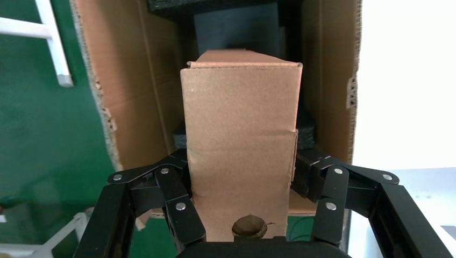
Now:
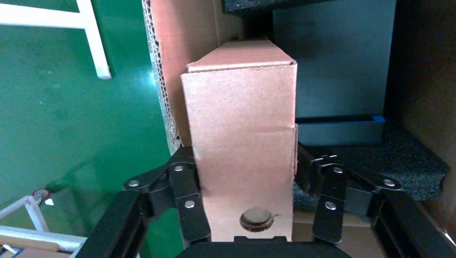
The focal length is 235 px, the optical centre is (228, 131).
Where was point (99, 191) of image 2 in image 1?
[59, 202]
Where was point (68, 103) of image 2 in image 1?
[27, 112]
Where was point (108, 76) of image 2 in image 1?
[70, 84]
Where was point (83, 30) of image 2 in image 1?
[45, 39]
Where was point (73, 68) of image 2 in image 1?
[34, 77]
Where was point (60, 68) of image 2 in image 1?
[20, 77]
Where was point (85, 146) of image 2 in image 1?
[45, 155]
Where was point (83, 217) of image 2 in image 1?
[40, 234]
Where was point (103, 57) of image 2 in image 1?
[65, 65]
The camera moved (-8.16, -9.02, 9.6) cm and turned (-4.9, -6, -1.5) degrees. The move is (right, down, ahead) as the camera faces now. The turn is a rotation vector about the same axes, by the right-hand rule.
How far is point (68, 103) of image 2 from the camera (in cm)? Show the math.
Match in image 1: (27, 112)
Lens distortion: small
With the camera's turn undone = (27, 112) rotated by (4.9, 6, 1.5) degrees = (65, 89)
Parallax in y = 89 - 103 = -14 px
Pixels from centre = 89 - 131 = -42 px
Depth = (focal length · move down - pixels from centre · move ahead) / parallax = (235 · (-9.02) - (-42) · 9.6) / (-14) = (-2119.7 - (-403.2)) / (-14) = -1716.5 / (-14) = 122.6 cm
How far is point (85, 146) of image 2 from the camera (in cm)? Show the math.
Match in image 1: (45, 155)
Lens distortion: small
With the camera's turn undone = (45, 155) rotated by (4.9, 6, 1.5) degrees = (82, 130)
Parallax in y = 130 - 146 = -16 px
Pixels from centre = 130 - 131 = -1 px
Depth = (focal length · move down - pixels from centre · move ahead) / parallax = (235 · (-9.02) - (-1) · 9.6) / (-16) = (-2119.7 - (-9.6)) / (-16) = -2110.1 / (-16) = 131.9 cm
